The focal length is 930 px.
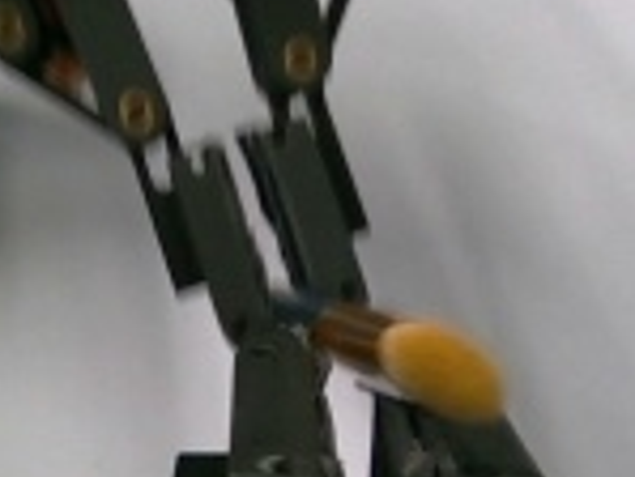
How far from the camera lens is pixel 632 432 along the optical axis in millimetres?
222

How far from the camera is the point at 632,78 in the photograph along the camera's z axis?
312 mm

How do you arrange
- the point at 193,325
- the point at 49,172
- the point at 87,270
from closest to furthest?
the point at 193,325 → the point at 87,270 → the point at 49,172

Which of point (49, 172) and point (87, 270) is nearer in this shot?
point (87, 270)

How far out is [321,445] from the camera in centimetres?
8.3

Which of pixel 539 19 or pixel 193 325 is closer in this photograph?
pixel 193 325

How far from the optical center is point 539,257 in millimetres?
266

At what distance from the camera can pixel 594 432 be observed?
224mm

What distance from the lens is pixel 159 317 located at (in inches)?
10.90

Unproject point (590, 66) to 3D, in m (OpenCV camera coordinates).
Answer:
(0.090, -0.056, 0.321)

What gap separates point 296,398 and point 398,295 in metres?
0.176

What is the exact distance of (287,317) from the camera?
0.149m

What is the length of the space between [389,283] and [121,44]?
14.0 centimetres

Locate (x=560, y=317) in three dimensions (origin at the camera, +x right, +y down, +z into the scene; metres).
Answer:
(0.064, 0.021, 0.250)

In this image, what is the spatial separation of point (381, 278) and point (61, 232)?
0.114 metres

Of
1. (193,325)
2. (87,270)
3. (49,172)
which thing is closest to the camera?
(193,325)

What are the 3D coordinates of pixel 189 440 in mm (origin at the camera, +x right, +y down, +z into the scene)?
(-34, 54, 243)

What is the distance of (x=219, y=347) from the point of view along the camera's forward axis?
0.868 feet

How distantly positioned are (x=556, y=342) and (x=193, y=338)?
0.101m

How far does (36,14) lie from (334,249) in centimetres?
6.0

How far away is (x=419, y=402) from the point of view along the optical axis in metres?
0.089

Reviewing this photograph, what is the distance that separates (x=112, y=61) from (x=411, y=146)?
0.175 metres

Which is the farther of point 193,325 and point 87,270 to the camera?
point 87,270
